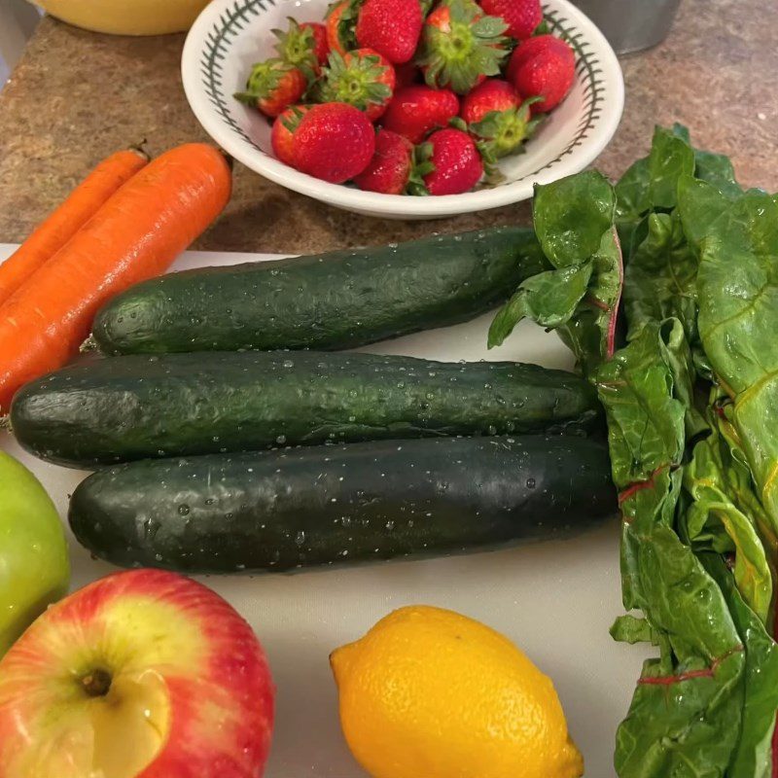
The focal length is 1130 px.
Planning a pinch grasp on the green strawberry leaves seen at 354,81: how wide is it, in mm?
29 mm
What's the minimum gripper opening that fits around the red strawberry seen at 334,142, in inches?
1.4 in
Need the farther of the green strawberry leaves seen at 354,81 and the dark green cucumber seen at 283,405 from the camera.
the green strawberry leaves
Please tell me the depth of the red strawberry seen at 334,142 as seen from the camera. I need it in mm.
480 mm
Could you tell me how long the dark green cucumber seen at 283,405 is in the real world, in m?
0.220 m
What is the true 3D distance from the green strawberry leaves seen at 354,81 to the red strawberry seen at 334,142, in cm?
3.9 cm
